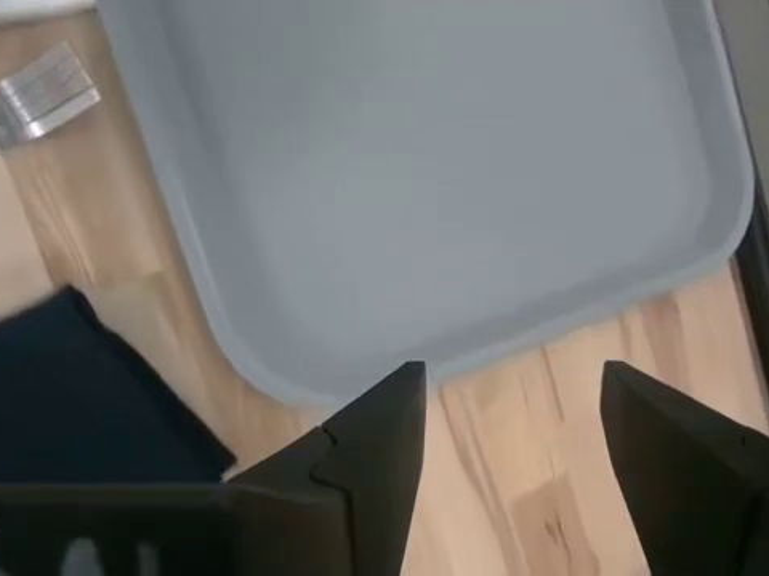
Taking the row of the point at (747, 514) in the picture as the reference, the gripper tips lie above it.
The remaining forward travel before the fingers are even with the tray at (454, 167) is 21.0cm.
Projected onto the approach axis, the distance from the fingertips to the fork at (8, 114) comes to 14.1cm.
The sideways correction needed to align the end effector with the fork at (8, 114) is 20.9cm left.
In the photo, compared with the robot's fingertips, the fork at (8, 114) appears higher.
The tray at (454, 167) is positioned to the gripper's left.
